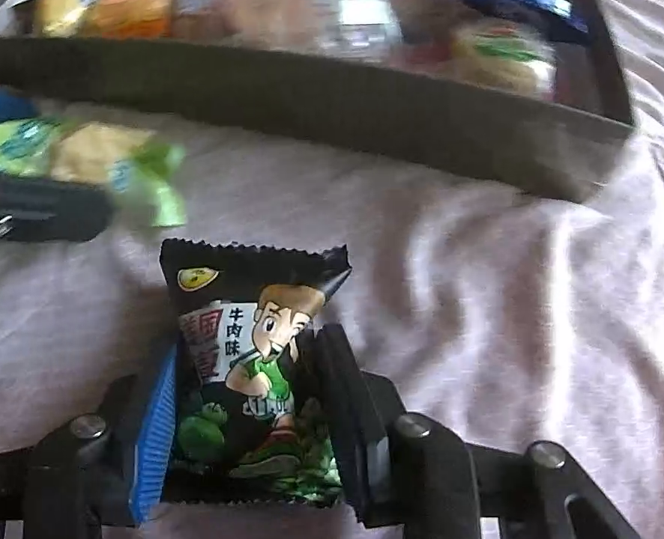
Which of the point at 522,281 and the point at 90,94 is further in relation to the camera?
the point at 90,94

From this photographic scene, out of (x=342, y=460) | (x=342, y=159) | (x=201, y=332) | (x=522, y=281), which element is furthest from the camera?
(x=342, y=159)

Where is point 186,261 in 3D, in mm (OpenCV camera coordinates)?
(-39, -2, 119)

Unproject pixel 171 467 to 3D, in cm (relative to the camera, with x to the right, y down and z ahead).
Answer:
(-3.6, 4.9, 9.9)

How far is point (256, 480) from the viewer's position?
99 mm

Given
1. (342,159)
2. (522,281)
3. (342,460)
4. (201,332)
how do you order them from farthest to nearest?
1. (342,159)
2. (522,281)
3. (201,332)
4. (342,460)

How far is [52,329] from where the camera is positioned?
11.9 centimetres

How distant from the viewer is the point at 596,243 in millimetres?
135

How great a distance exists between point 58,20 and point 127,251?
4.47 inches

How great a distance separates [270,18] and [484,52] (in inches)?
2.73

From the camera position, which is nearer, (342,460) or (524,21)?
(342,460)

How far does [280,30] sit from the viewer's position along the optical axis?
0.129m

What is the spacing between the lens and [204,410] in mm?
99

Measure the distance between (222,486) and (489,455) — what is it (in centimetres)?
6.0

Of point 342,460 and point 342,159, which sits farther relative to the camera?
point 342,159

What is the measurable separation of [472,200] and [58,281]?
13.4cm

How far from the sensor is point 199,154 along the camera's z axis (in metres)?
0.148

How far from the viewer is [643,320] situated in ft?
0.409

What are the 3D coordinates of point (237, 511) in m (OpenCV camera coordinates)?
(-0.021, 0.060, 0.101)

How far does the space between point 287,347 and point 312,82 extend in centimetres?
7.9

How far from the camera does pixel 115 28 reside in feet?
0.495

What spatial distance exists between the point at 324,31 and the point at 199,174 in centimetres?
6.2

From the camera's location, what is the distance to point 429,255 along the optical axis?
136mm
